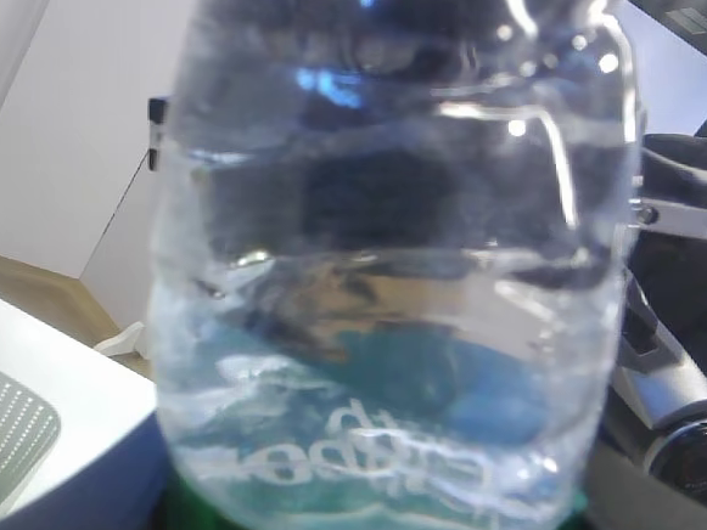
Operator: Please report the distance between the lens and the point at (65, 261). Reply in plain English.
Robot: It's roughly 1.9 meters from the lens.
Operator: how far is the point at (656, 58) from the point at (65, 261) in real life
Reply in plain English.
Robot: My estimate is 2.1 meters.
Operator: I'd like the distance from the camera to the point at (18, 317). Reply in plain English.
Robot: Close to 0.7 meters.
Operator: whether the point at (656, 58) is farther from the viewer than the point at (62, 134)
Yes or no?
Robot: yes
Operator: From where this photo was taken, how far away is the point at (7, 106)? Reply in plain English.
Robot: Close to 1.6 meters.
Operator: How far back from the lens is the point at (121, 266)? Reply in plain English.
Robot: Roughly 1.9 meters from the viewpoint.
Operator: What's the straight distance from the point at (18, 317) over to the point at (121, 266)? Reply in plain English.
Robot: Straight line: 1.2 meters.
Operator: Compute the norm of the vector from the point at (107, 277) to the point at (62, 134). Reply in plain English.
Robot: About 0.5 meters apart.
